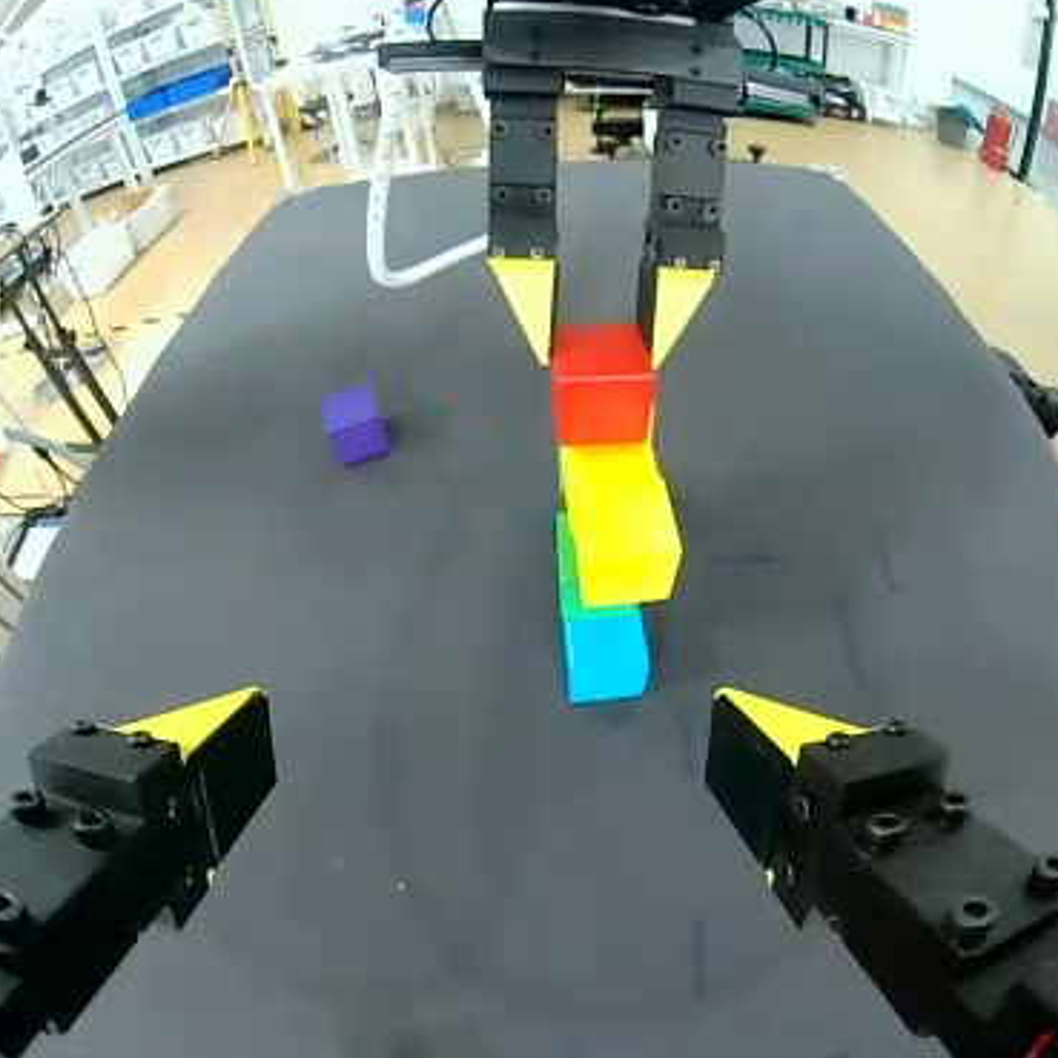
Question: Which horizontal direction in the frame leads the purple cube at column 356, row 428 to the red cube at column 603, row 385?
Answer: right

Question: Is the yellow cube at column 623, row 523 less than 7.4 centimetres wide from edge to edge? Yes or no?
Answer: yes

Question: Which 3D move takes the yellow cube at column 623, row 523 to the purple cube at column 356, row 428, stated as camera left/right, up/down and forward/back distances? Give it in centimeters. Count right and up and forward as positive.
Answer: -11.8, 4.3, 13.6

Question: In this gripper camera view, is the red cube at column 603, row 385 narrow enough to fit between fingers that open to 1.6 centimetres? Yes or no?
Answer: no

